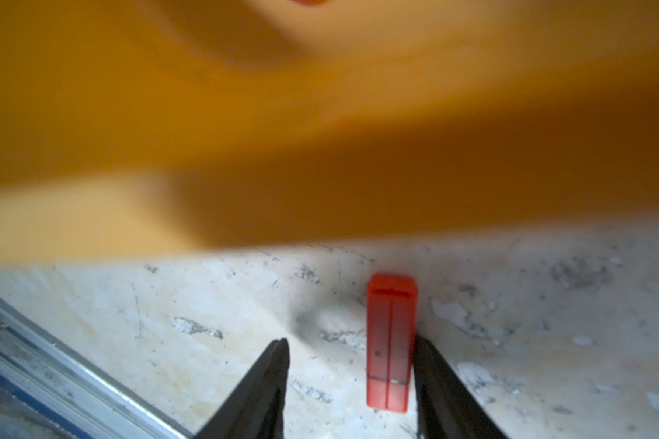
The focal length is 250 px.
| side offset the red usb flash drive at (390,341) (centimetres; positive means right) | 1.2 |
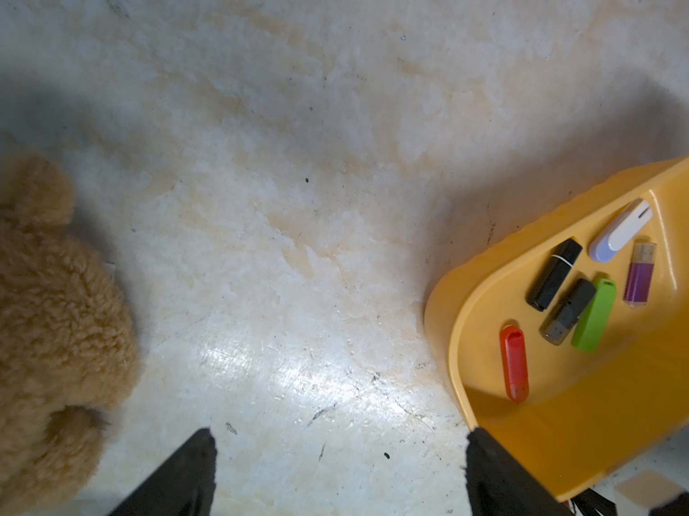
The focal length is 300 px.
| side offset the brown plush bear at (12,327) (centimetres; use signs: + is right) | -14.6 |
